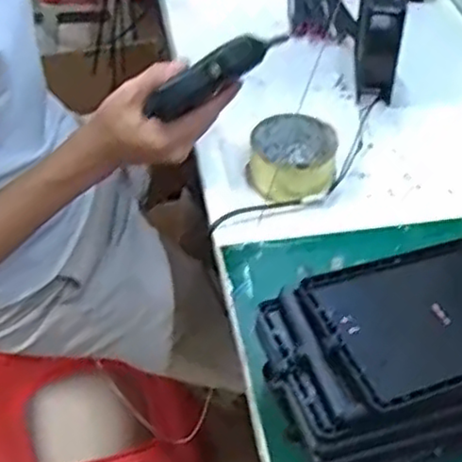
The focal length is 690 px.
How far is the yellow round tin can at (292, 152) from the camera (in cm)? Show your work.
Endpoints: (249, 157), (336, 157)
Physical size: about 8.5 cm
Size in the image = 336 - 249 = 87 px
Depth = focal length * physical size / size in the image = 690 * 8.5 / 87 = 67.4 cm
